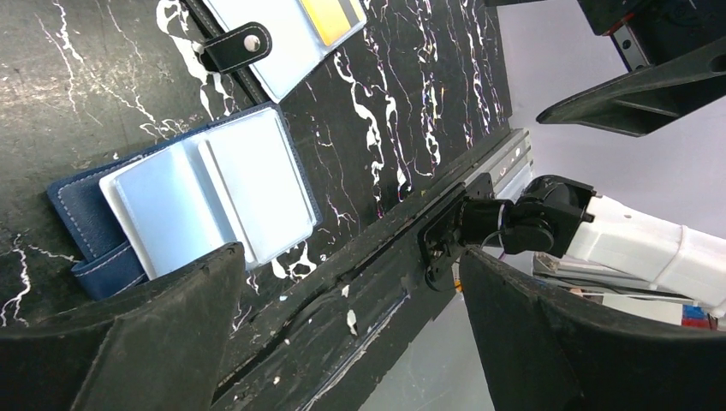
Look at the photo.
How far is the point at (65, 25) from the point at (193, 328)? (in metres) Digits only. 0.185
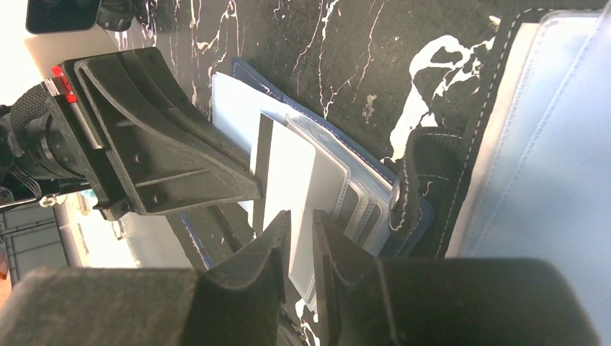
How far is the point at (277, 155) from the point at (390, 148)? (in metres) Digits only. 0.067
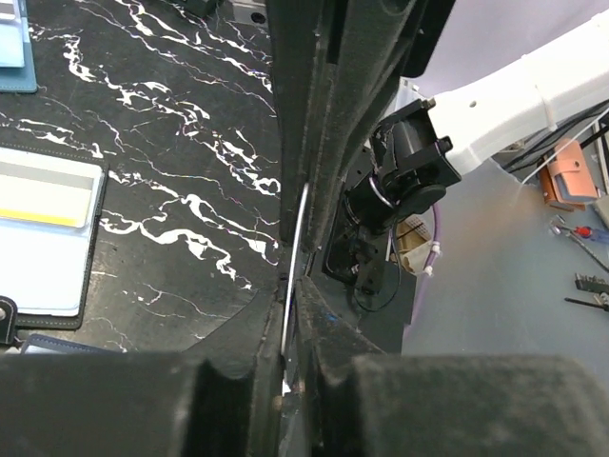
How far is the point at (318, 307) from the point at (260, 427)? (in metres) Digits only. 0.041
